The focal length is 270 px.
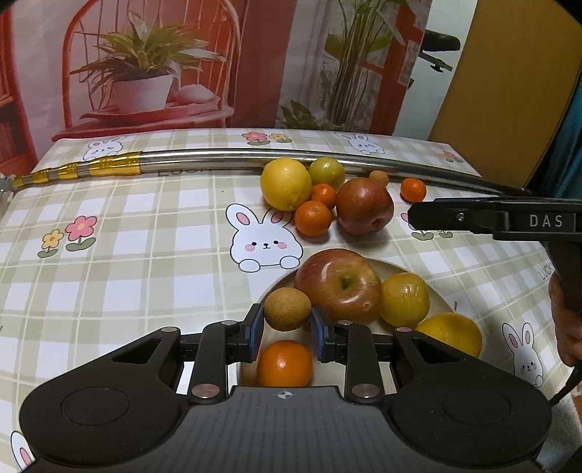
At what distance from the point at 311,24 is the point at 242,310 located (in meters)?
0.641

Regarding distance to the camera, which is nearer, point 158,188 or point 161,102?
point 158,188

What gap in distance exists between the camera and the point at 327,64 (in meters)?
0.577

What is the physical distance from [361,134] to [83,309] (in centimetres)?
56.7

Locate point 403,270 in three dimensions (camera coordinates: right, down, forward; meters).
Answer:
(0.111, 0.024, 0.239)

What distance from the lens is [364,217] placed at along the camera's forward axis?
266mm

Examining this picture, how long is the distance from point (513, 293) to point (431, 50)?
0.915 meters

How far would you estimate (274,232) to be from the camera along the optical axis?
289 mm

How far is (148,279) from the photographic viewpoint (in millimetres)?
225

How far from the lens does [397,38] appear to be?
1.784 feet

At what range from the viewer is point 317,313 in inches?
5.08

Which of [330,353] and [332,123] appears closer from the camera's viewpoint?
[330,353]

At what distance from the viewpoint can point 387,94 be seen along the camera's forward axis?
681 mm

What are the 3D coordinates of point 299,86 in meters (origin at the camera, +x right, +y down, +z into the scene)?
(0.036, -0.405, 0.611)

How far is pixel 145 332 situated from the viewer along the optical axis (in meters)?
0.192

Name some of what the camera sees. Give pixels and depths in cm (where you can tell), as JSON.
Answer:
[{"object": "red apple", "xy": [340, 286], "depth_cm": 18.8}, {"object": "tangerine", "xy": [284, 363], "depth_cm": 16.0}, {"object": "small brown fruit", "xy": [287, 308], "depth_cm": 13.6}, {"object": "plate", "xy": [397, 267]}]

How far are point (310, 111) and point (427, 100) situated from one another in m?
0.613
